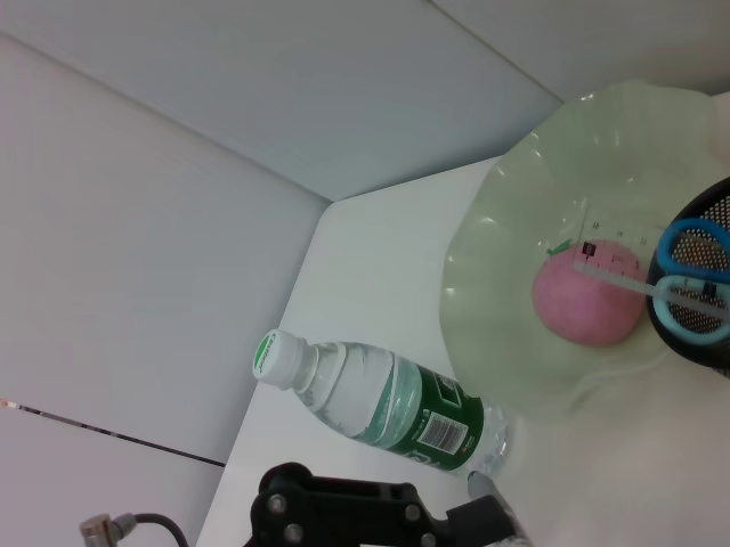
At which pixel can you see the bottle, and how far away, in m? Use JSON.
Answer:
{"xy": [388, 403], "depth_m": 0.416}

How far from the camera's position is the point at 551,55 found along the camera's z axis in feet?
1.586

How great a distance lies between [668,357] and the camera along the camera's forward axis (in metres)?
0.391

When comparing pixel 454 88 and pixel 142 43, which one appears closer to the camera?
pixel 454 88

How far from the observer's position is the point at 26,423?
29.02 inches

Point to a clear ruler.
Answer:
(610, 275)

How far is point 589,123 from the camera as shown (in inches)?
18.19

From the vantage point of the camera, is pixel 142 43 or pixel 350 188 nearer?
pixel 142 43

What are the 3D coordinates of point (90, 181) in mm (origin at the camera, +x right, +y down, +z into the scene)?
(-306, -102, 755)

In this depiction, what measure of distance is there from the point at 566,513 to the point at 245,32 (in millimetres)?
441

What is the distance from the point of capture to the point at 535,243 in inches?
19.59

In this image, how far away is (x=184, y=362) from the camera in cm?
82.1

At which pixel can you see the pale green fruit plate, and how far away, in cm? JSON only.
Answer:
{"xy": [513, 228], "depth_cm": 49.8}

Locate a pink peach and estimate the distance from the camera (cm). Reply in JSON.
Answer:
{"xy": [582, 301], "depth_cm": 39.0}

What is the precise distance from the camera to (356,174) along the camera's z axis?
30.71 inches

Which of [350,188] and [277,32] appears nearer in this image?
[277,32]

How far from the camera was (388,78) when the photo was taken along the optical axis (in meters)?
0.578

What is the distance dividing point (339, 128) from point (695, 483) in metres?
0.464

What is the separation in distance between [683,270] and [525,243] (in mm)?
221

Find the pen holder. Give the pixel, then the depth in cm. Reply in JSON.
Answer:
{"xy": [710, 207], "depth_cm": 28.8}

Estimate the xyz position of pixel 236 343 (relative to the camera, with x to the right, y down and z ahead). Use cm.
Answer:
(-16.8, 8.4, 85.3)

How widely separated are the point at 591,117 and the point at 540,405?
196mm
